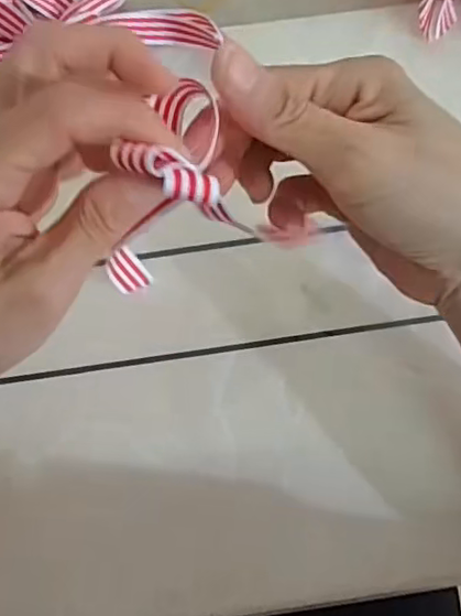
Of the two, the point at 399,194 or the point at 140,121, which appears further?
the point at 399,194

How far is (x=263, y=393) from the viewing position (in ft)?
1.02

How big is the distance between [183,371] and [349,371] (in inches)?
3.04

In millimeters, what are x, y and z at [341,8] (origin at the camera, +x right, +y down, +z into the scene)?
(60, -163, 371)

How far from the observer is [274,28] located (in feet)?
1.17

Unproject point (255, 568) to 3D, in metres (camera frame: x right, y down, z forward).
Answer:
(0.010, 0.111, 0.291)

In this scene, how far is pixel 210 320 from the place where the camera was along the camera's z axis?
0.33 meters

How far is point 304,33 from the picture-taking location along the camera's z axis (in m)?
0.36

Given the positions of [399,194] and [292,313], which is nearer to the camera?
[399,194]

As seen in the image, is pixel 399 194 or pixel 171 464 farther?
pixel 171 464

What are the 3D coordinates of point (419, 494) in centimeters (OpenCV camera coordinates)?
(8.2, 8.1, 30.1)

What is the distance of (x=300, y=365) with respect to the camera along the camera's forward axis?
1.041 feet

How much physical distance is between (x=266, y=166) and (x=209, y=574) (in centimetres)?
17.3

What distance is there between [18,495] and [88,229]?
15.4 cm

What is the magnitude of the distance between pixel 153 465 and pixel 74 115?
17.5cm

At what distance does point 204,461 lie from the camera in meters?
0.30

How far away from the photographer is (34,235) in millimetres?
202

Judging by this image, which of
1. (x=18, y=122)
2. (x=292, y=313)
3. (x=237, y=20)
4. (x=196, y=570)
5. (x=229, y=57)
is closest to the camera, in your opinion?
(x=18, y=122)

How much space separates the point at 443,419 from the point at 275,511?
0.09 meters

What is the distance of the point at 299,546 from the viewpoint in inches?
11.51

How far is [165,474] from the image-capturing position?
0.30 meters

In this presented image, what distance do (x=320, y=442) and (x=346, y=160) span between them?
0.478 feet

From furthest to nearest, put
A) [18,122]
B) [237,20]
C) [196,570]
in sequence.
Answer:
[237,20]
[196,570]
[18,122]
